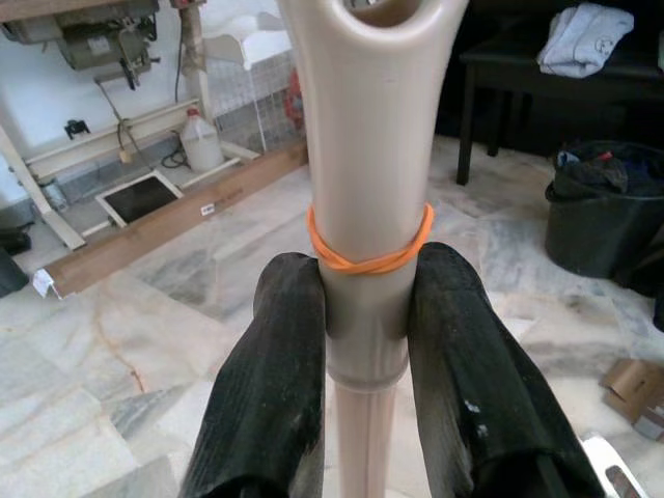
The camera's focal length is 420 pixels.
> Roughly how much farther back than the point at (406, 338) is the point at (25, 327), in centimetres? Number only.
106.7
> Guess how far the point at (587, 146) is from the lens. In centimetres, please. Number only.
104.3
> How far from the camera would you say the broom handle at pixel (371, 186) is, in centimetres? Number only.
6.8
